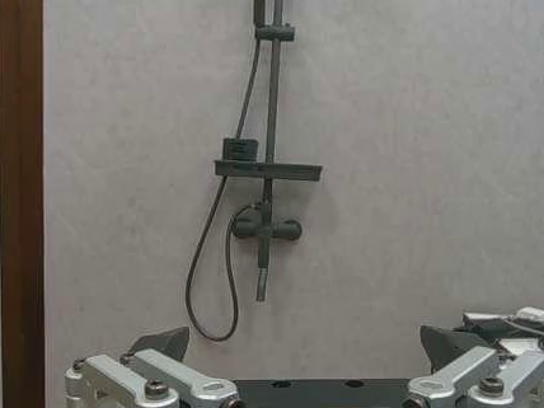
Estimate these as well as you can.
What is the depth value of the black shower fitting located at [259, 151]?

1.39 meters

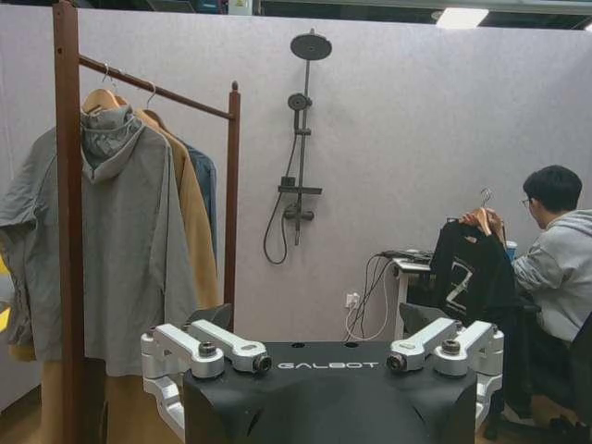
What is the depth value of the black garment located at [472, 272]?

1.51 meters

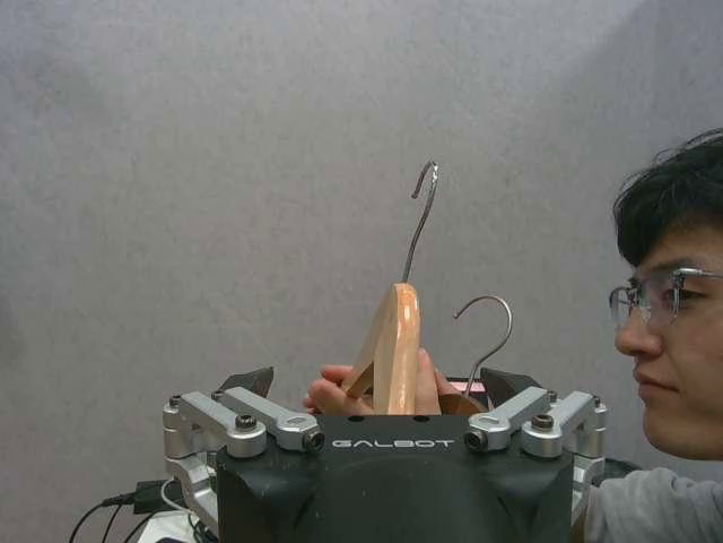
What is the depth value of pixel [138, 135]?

0.94 meters

